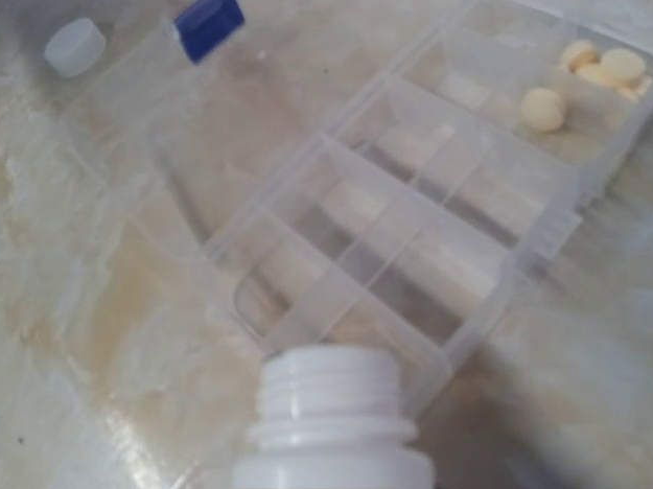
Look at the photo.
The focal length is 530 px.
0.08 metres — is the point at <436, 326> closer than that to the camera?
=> no
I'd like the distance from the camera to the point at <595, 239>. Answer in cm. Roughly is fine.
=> 12 centimetres
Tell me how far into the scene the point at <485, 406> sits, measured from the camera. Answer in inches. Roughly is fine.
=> 4 inches
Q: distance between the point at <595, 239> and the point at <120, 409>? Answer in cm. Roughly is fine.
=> 13 centimetres
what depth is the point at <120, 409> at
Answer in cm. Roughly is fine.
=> 14 centimetres
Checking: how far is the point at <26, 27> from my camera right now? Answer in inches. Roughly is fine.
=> 11 inches
